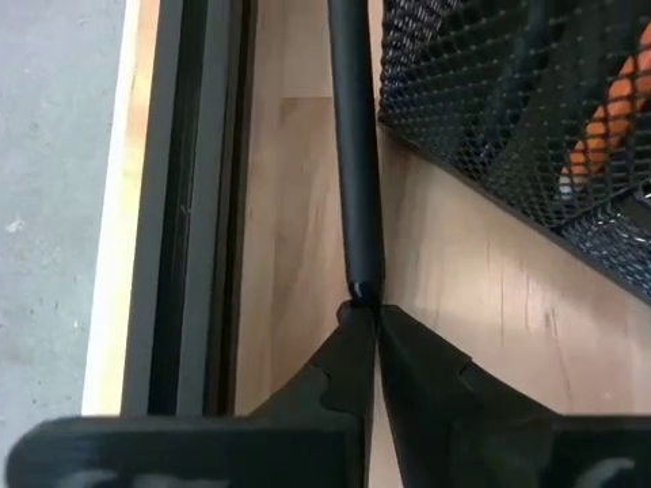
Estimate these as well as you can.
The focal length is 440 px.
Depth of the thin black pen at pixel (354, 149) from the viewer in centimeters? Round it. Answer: Roughly 10 centimeters.
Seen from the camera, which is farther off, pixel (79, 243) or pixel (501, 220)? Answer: I think pixel (79, 243).
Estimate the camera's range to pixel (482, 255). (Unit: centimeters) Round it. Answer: Somewhere near 11 centimeters.
